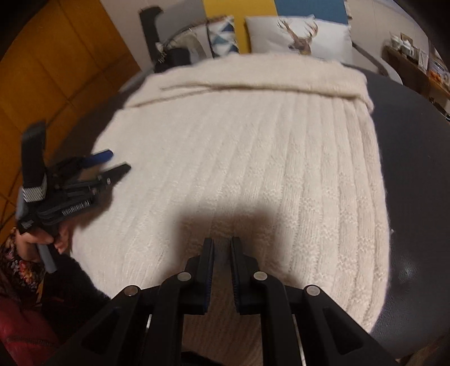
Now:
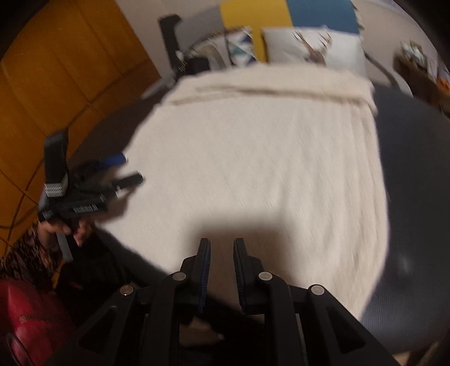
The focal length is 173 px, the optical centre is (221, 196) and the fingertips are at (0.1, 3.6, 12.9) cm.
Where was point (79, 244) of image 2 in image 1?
[61, 253]
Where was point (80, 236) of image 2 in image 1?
[61, 244]
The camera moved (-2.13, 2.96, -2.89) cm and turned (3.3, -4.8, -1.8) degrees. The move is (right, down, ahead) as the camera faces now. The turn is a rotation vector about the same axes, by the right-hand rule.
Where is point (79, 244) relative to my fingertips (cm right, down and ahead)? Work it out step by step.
Match in image 1: (61, 253)
Lens distortion: too large to triangulate
Depth by eye ≈ 21.1 cm
Right of the camera ≈ -23.9 cm
Down from the camera ≈ 8.0 cm
From the fingertips = (right, down, depth) - fingertips = (-23.9, 8.0, 21.1) - (0.1, 3.6, 12.9) = (-24.0, 4.4, 8.2) cm
If I closed now, would that point be between the fingertips? no
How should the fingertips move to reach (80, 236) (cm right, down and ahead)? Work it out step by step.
Match in image 1: (61, 244)
Lens distortion: too large to triangulate
Depth by eye ≈ 20.9 cm
Right of the camera ≈ -23.2 cm
Down from the camera ≈ 6.4 cm
From the fingertips = (right, down, depth) - fingertips = (-23.2, 6.4, 20.9) - (0.1, 3.6, 12.9) = (-23.3, 2.8, 8.0) cm
If I closed now, would that point be between the fingertips? no
